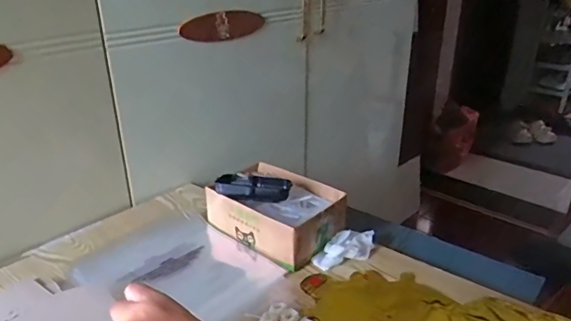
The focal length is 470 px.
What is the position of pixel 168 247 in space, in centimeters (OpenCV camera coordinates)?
(-16.9, 12.5, 66.4)

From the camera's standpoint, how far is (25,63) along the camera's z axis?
628 millimetres

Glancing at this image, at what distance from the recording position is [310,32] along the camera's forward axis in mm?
1037

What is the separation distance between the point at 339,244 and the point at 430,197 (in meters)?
1.98

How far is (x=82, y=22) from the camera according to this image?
26.22 inches

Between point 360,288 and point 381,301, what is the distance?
32 millimetres

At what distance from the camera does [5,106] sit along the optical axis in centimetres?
63.0

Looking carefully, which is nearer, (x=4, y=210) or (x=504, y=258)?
(x=4, y=210)

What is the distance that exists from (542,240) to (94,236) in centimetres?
210.3

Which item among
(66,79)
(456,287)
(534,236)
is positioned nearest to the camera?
(456,287)

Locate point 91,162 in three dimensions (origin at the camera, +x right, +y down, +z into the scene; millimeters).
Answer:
(-315, 3, 752)

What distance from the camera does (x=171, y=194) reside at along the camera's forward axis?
33.60 inches

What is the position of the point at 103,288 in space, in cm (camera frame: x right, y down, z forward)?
(-22.9, 16.1, 57.6)

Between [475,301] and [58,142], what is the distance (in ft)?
2.06

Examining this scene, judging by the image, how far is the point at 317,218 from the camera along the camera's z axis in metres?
0.65

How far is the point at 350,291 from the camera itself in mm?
590

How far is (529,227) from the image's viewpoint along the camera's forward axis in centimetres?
225.7

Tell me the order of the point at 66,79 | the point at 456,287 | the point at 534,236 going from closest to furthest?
the point at 456,287
the point at 66,79
the point at 534,236

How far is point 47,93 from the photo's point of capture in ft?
2.19

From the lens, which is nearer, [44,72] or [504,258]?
[44,72]

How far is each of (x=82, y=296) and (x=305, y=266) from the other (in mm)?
286

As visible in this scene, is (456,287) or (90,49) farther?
(90,49)

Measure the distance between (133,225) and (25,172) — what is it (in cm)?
17.4
